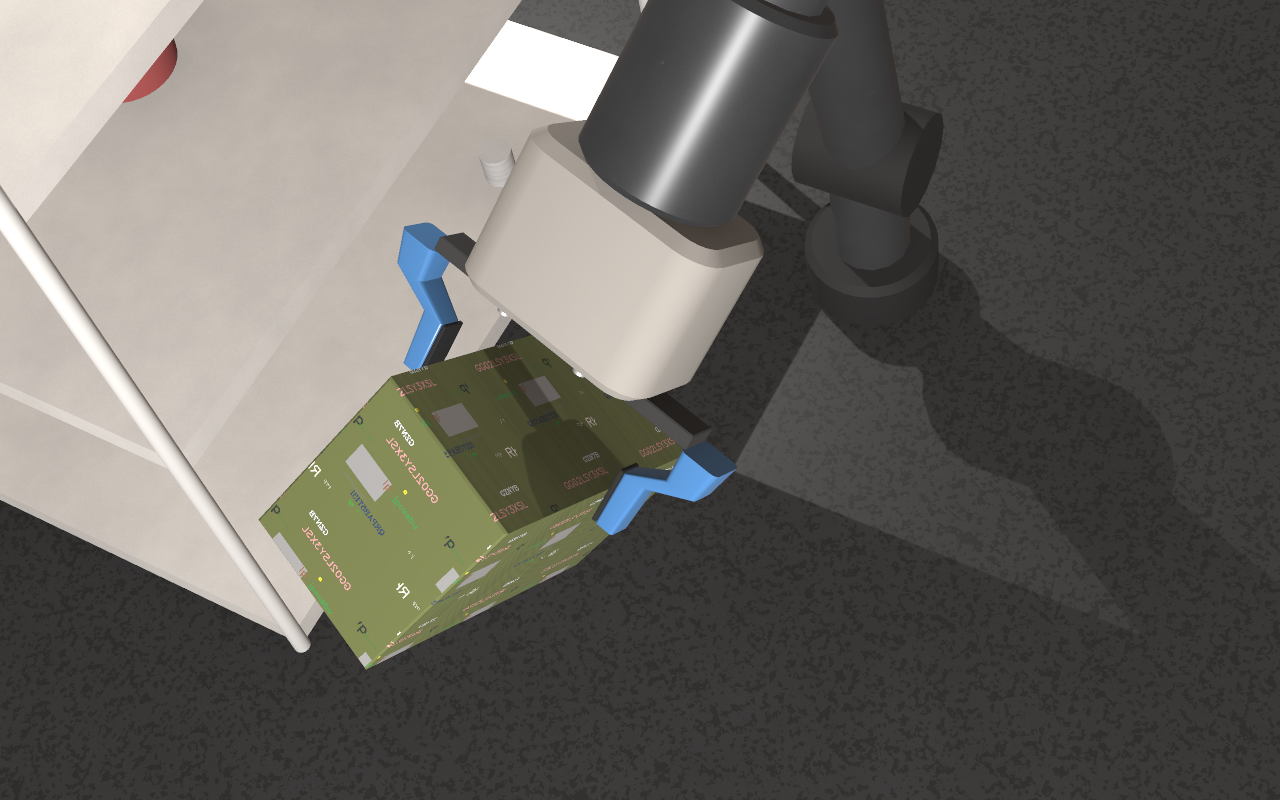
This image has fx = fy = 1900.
> Let me know the depth of the box located at column 457, row 493. Give it in cm.
The depth is 59.6 cm.
> Estimate, in the real 3D scene, the distance from pixel column 135, row 457 to the box located at column 457, row 493. Give it in cm.
My estimate is 47.5 cm.
> How far is pixel column 571, row 50 from me, looking through this camera in cm?
Estimated at 112.9 cm.
> Depth to the cap located at column 496, row 160, please. Give it in cm.
106.5 cm from the camera.
> How much distance separates the camera from pixel column 1266, row 255 in cm?
Pixel column 1266, row 255 sits about 101.2 cm away.
> Which one is closer up, pixel column 74, row 198 or pixel column 135, row 457?
Going with pixel column 74, row 198.
